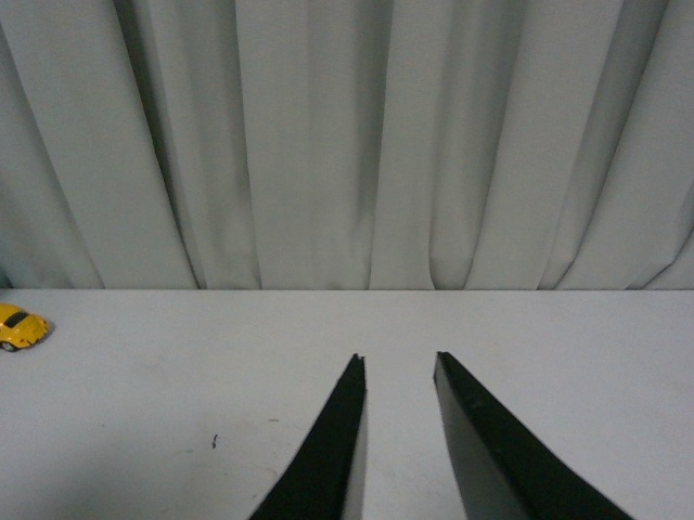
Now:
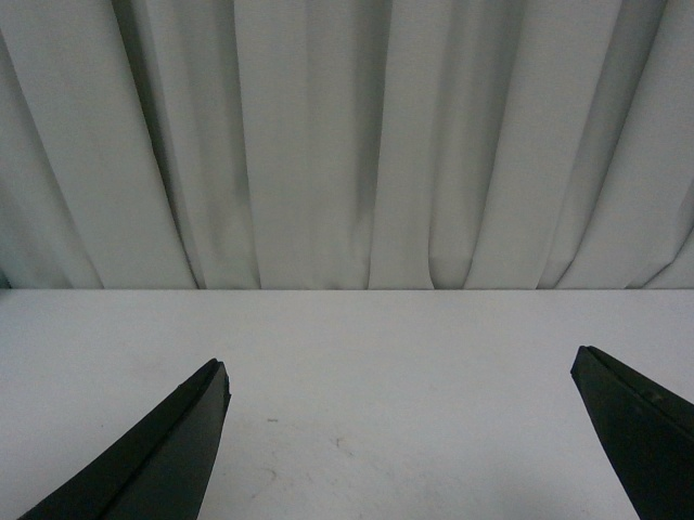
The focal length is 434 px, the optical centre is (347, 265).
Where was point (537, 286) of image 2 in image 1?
[537, 287]
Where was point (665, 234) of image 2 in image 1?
[665, 235]
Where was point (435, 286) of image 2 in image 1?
[436, 287]
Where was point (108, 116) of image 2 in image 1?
[110, 116]
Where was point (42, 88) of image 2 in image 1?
[44, 88]
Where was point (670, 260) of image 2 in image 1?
[670, 261]
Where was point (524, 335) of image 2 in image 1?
[524, 335]
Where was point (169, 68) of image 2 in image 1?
[171, 68]
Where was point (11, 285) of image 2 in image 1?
[12, 284]
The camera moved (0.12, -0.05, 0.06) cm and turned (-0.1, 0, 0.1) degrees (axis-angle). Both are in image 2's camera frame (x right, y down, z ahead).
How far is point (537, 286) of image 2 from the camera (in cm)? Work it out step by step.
Match in image 1: (537, 287)
Lens distortion: small
With the camera's turn undone = (537, 287) rotated by (0.1, 0, -0.1) degrees = (537, 286)
Parallax in x = 537 − 537 = 0 px, too small to triangulate
Estimated depth ≈ 57.3 cm
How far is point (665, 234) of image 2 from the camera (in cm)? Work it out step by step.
Match in image 1: (665, 235)
Lens distortion: small
With the camera's turn undone = (665, 235) rotated by (0.1, 0, -0.1) degrees = (665, 234)
Parallax in x = 665 − 665 = 0 px, too small to triangulate
Estimated depth ≈ 49.7 cm
